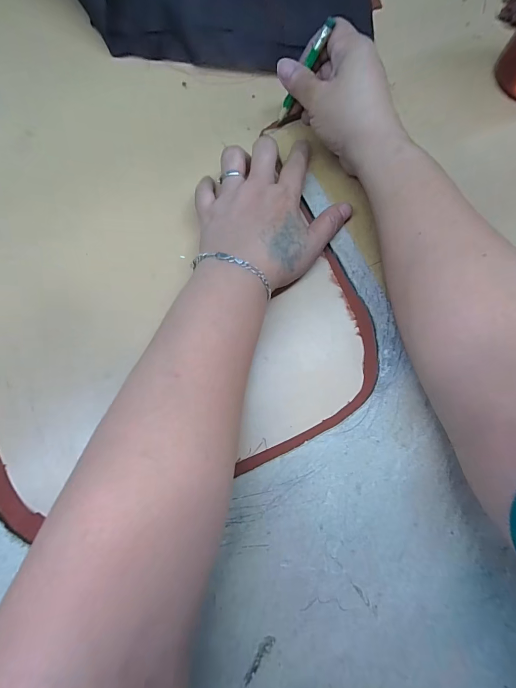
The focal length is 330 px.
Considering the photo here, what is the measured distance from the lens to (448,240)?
7.76 inches

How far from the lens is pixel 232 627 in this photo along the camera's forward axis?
0.20 metres

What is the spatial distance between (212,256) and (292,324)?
7.7cm

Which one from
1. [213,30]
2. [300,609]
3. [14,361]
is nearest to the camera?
[300,609]

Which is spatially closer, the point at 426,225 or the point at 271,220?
the point at 426,225

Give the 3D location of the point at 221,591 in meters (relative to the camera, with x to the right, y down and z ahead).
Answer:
(-0.022, 0.148, 0.201)

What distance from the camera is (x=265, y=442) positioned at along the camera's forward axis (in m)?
0.23

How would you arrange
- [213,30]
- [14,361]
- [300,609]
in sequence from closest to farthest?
[300,609], [14,361], [213,30]

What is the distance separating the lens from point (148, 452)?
0.14m

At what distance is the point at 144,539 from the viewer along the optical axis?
129mm

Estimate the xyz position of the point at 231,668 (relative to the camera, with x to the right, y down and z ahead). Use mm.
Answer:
(-15, 185, 191)

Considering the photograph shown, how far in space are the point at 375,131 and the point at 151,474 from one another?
9.78 inches

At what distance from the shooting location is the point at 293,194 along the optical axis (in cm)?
25.0

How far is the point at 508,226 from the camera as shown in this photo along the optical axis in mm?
291

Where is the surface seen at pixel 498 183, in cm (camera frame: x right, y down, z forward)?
(21.7, -14.5, 30.1)

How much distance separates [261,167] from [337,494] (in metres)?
0.23

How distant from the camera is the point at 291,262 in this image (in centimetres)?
23.2

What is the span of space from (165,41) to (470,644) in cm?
51.1

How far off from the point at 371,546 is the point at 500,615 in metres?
0.09

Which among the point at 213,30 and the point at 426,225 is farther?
the point at 213,30

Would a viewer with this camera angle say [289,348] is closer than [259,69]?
Yes

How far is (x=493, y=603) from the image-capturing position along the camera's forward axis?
204 millimetres

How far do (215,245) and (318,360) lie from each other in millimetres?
108
